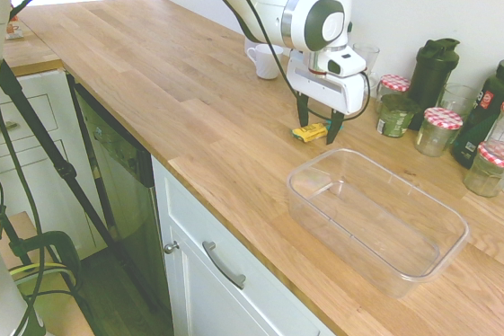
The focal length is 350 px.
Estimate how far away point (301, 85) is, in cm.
78.0
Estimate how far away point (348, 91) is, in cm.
66.7
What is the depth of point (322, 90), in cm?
72.9
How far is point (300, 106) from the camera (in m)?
0.82
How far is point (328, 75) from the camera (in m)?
0.69
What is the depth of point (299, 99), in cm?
81.4
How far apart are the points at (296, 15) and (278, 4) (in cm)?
4.6
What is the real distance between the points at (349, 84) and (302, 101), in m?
0.16
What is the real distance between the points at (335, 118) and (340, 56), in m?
0.13
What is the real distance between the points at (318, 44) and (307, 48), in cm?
1.9
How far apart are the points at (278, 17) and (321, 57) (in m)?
0.13
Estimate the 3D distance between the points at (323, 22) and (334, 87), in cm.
16.3
